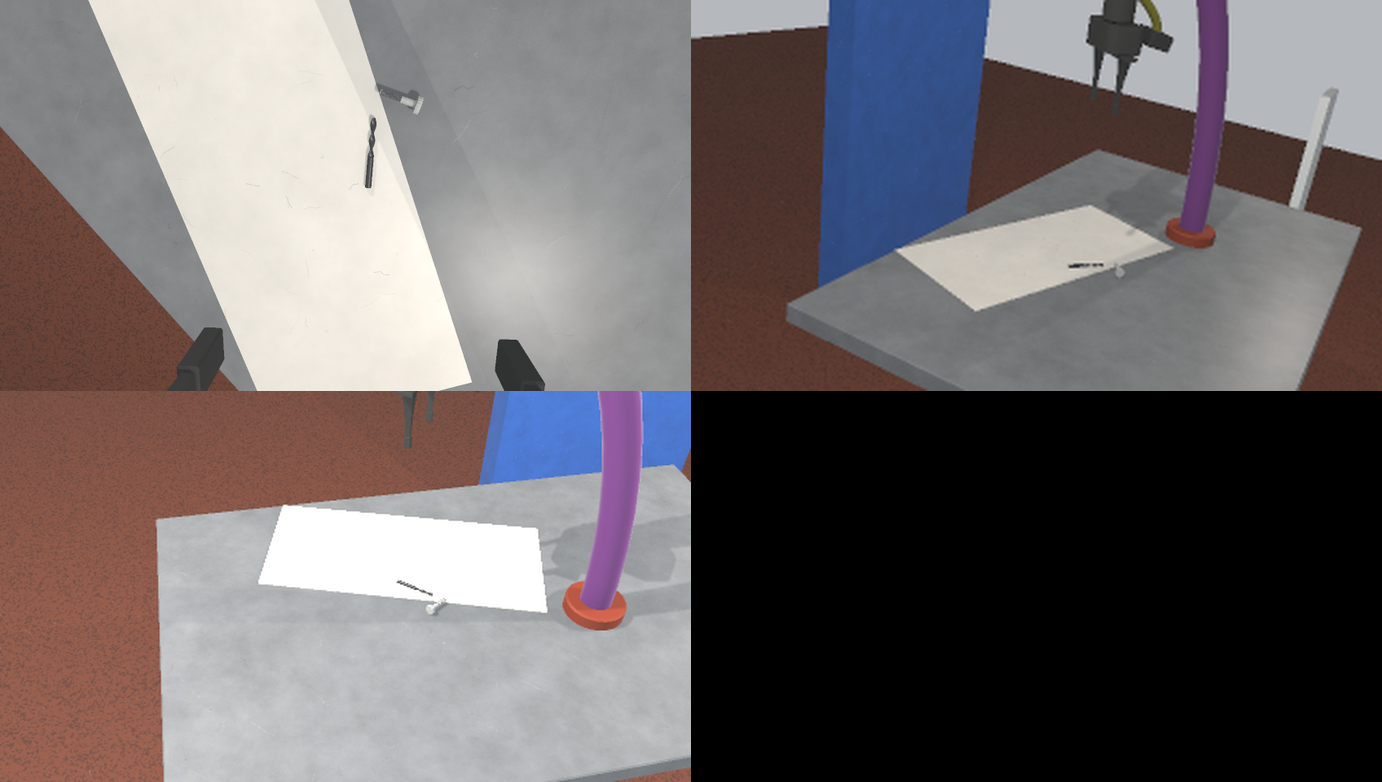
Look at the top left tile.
farther from camera: the spot at pixel (357,351) or the spot at pixel (594,120)?
A. the spot at pixel (594,120) B. the spot at pixel (357,351)
Answer: B
What's the distance to the bolt at (405,100) from the camera position?
A. 8.7 cm B. 33.5 cm C. 4.5 cm D. 17.1 cm
Answer: B
Give the depth of the spot at pixel (421,205) relative to the camera.
A. 36.4 cm B. 17.0 cm
Answer: A
Could you tell me how far apart the bolt at (405,100) and the spot at pixel (13,27) really are?
A. 68.2 cm B. 17.3 cm C. 8.7 cm D. 34.4 cm
Answer: D
Distance from the spot at pixel (421,205) to the spot at pixel (357,351)?
A. 4.8 cm B. 8.6 cm C. 2.6 cm D. 15.6 cm
Answer: D
How far is the spot at pixel (614,335) away from the spot at pixel (353,113)?
A. 31.3 cm B. 15.0 cm C. 45.2 cm D. 21.7 cm
Answer: A
From where this photo was taken, how far away is the spot at pixel (614,335)?
A. 24.9 cm B. 57.0 cm C. 37.7 cm D. 16.4 cm
Answer: C
